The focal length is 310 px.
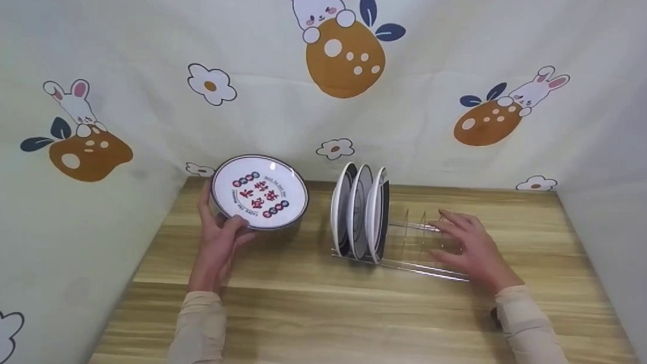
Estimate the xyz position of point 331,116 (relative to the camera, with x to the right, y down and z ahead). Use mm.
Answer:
(16, -129, 608)

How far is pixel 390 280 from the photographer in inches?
25.42

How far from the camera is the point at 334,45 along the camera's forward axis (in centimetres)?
48.0

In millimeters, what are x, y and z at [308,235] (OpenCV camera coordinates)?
(-35, 127, 735)

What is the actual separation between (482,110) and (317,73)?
327 millimetres

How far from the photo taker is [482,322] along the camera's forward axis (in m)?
0.57

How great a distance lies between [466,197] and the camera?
782mm

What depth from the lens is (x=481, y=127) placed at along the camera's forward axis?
2.010 feet

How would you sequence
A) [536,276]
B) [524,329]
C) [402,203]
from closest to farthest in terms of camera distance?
1. [524,329]
2. [536,276]
3. [402,203]

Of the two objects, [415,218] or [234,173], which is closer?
[234,173]

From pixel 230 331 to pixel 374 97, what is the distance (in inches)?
20.54

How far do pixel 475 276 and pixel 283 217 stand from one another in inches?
15.14

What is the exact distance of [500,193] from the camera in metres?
0.78

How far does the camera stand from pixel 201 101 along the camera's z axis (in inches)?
24.53

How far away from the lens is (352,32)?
456mm

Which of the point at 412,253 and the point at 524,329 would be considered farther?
the point at 412,253

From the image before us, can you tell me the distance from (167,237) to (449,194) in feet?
2.33

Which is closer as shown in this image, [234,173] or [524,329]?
[524,329]

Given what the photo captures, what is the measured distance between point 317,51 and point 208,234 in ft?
1.17

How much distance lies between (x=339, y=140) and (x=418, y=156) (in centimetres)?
19.6

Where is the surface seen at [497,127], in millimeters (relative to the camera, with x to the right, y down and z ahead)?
(358, -112, 610)

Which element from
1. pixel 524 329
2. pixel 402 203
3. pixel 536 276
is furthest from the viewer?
pixel 402 203

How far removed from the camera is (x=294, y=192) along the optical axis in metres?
0.69
